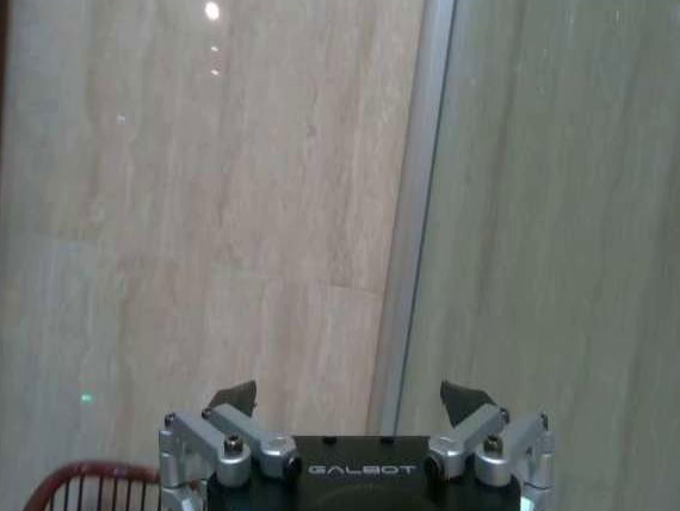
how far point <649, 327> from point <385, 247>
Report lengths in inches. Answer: 20.4 inches
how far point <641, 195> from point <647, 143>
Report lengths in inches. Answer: 2.8 inches
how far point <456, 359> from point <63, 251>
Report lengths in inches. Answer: 21.8 inches
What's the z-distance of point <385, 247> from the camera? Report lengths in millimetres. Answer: 604 millimetres
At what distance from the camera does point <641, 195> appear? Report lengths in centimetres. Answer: 72.7 centimetres
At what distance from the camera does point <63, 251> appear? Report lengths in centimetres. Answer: 47.3 centimetres
